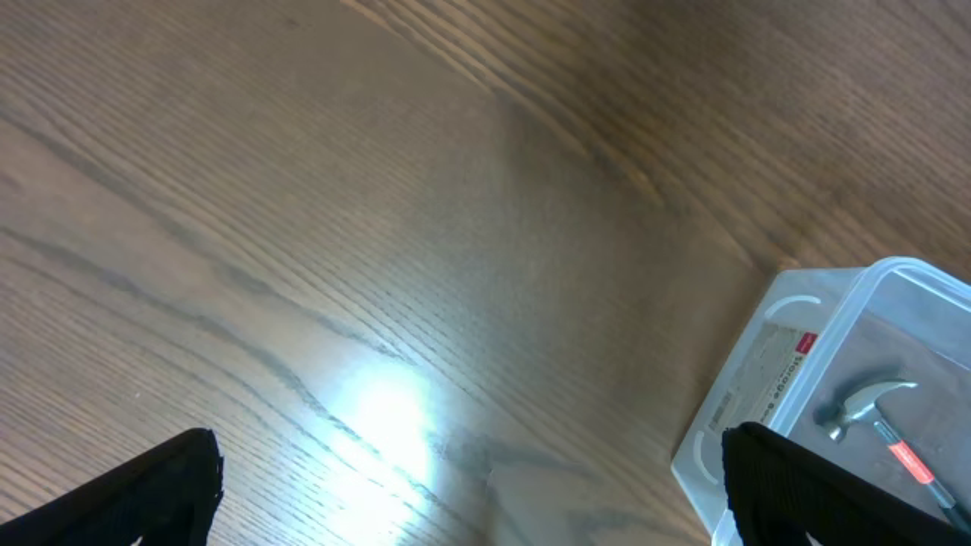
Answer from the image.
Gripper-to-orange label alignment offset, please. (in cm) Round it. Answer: 29 centimeters to the right and 19 centimeters down in the tool frame.
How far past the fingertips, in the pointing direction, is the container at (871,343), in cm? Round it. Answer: Approx. 21 centimeters.
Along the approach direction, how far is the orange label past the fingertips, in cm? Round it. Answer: Estimated 17 centimeters.
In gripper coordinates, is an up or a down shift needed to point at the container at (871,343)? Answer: For pointing at the container at (871,343), the required vertical shift in the tool frame is down.
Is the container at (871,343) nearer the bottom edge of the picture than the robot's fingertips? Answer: No.
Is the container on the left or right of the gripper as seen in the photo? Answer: Right.
